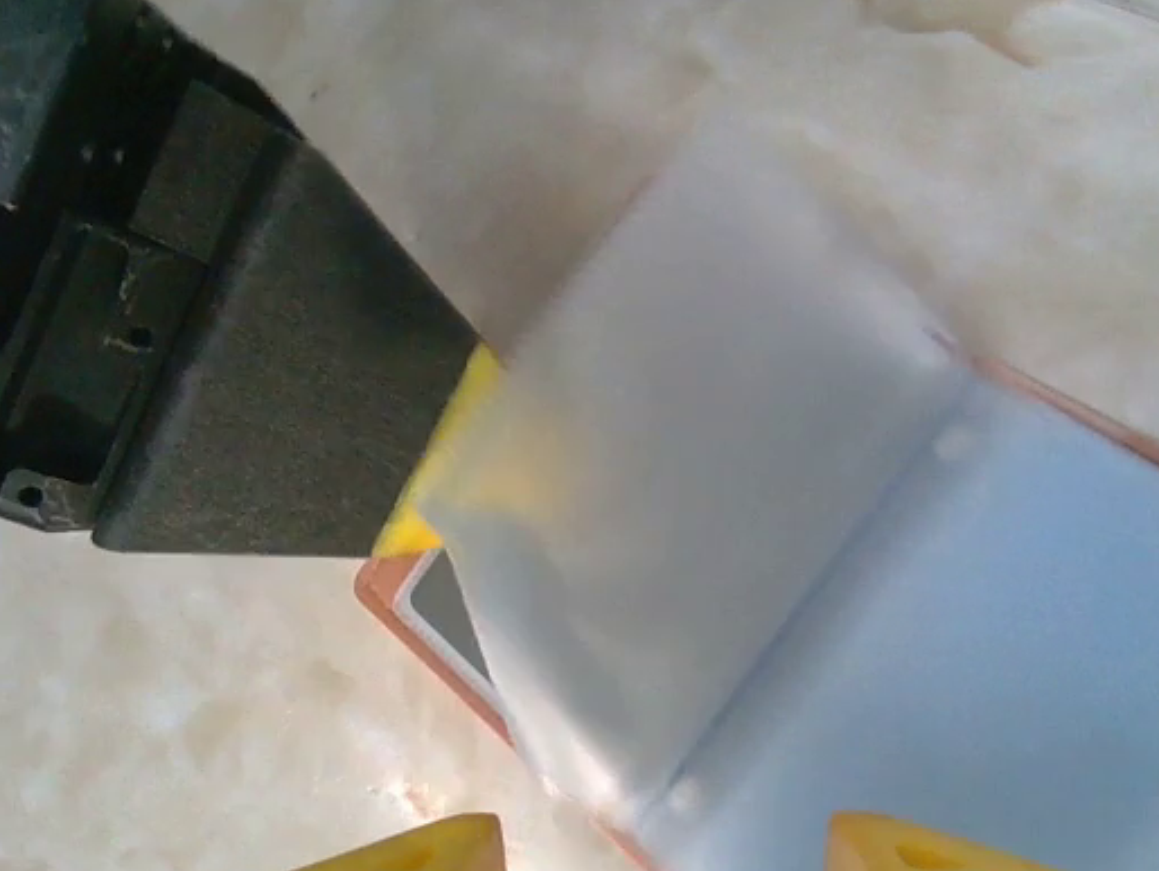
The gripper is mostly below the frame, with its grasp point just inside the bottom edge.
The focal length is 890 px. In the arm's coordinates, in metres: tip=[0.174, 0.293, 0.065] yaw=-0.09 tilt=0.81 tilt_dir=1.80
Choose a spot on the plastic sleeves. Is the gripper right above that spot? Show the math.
Plastic sleeves: pixel (842, 535)
Where the gripper would land: (763, 838)
Gap right in the image ≈ 0.016 m
Gap up in the image ≈ 0.047 m
Image right, in the arm's axes = (cos(yaw), sin(yaw)) = (cos(-0.09), sin(-0.09)) = (0.996, -0.090)
Image up, in the arm's axes = (-sin(yaw), cos(yaw)) = (0.090, 0.996)
Move = gap right × image right + gap up × image up = 0.016 × (0.996, -0.090) + 0.047 × (0.090, 0.996) = (0.020, 0.045) m
Goal = tip + move = (0.174, 0.293) + (0.020, 0.045) = (0.194, 0.338) m
Length of the move = √(0.020² + 0.045²) = 0.049 m
Lined up (within 0.02 m)? 0.049 ≥ 0.02, so no
